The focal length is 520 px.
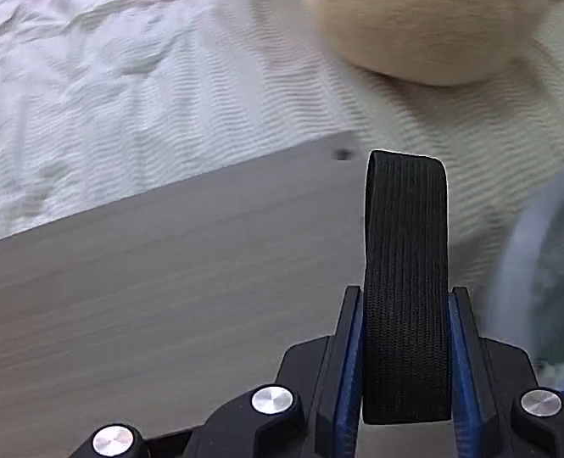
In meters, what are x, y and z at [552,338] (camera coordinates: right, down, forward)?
(0.195, 0.087, 0.343)

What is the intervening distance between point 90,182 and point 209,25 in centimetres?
23.5

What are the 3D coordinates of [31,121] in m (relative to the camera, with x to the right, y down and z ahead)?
(-0.266, -0.100, 0.490)

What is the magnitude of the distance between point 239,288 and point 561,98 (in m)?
0.367

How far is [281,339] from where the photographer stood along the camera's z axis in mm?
221

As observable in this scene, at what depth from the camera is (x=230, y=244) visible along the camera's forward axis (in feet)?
0.825

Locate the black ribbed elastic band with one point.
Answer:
(406, 283)

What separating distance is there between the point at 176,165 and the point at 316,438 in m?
0.372

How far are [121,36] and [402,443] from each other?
537 millimetres

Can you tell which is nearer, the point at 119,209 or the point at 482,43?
the point at 119,209

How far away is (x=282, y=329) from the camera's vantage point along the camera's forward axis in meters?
0.223

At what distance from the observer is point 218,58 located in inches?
20.07

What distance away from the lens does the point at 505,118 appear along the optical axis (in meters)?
0.419

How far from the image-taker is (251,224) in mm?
257

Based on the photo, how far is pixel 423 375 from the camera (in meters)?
0.112

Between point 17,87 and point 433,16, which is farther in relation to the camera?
point 17,87

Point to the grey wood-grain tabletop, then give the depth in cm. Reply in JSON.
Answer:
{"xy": [25, 368], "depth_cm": 22.8}

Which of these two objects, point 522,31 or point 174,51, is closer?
point 522,31

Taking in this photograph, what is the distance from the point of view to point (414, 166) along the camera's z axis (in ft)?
0.439
